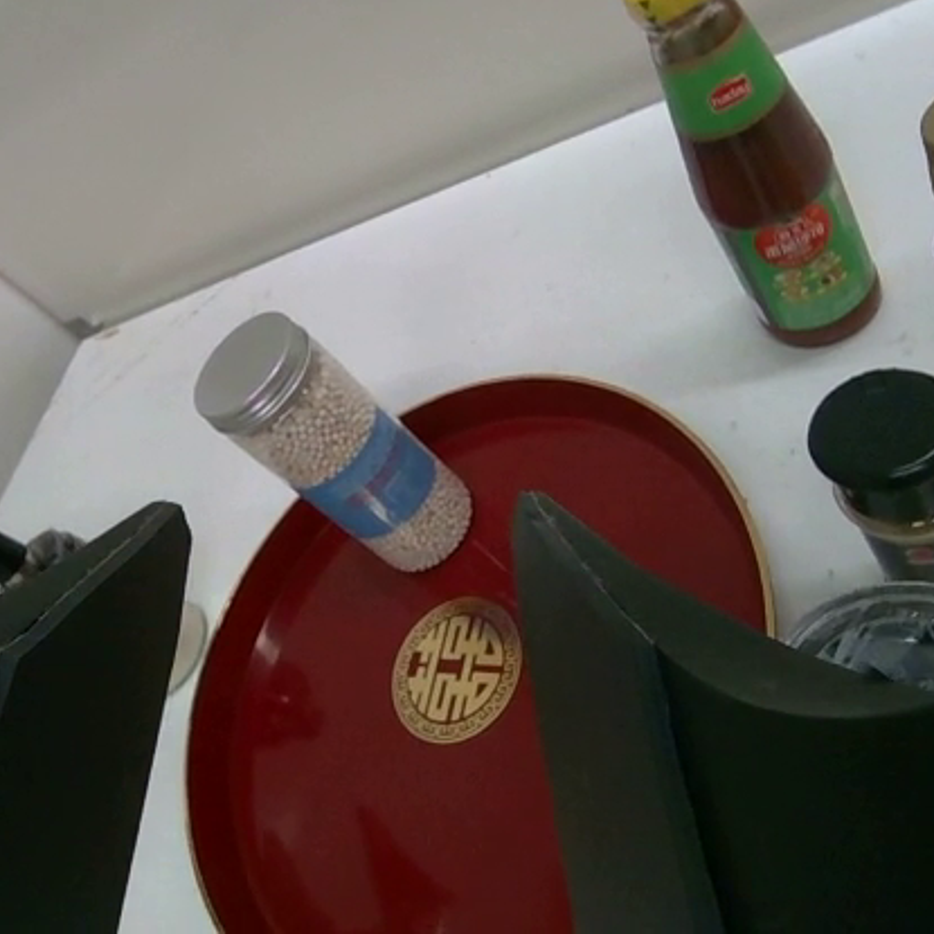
The real width of the jar @ <271, 388> is roughly 5 cm.
The Euclidean distance from the jar @ <271, 388> to the tray @ <370, 793> measures 19 cm.
At full length, the jar @ <271, 388> measures close to 15 cm.
